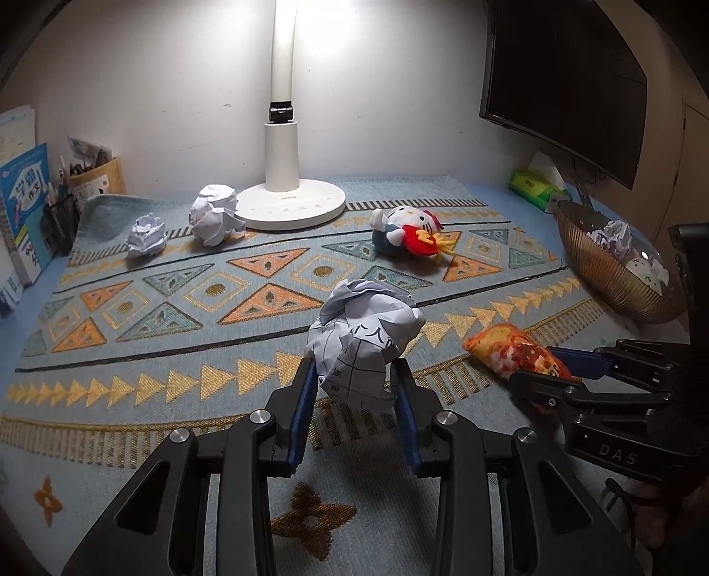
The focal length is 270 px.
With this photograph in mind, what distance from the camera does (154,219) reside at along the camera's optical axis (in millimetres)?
247

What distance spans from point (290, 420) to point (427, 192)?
44.7 centimetres

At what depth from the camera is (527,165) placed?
52.3 cm

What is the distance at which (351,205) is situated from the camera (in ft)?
1.193

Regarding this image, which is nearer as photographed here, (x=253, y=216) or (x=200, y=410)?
(x=200, y=410)

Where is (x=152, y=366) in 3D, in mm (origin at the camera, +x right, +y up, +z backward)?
(-142, -50, -151)

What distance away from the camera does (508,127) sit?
350 mm

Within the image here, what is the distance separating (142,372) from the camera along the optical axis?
0.477 feet

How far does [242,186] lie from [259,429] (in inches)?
16.55

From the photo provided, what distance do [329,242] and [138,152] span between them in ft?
1.181

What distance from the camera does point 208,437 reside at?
6.8 cm

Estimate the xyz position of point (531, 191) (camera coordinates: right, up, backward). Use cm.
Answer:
(40.8, 23.6, -48.9)

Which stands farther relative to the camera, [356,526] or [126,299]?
[126,299]

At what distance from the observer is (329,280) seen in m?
0.234

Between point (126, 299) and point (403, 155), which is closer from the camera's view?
point (126, 299)

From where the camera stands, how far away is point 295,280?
233 millimetres

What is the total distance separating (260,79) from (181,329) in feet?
1.201

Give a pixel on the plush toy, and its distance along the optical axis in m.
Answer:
[408, 235], 0.241 m
